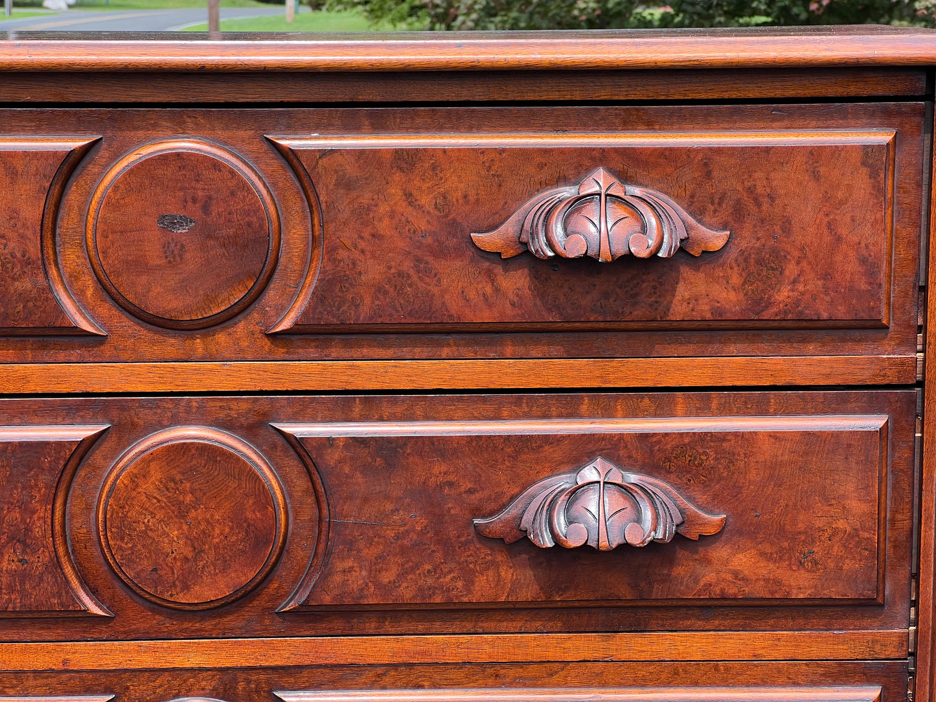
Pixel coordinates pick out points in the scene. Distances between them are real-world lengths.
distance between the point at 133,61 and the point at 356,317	21.3 cm
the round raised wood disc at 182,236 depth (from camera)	79.7 cm
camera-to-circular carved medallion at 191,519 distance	82.4 cm
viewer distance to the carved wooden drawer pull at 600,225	79.2 cm
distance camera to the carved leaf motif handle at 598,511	81.3 cm
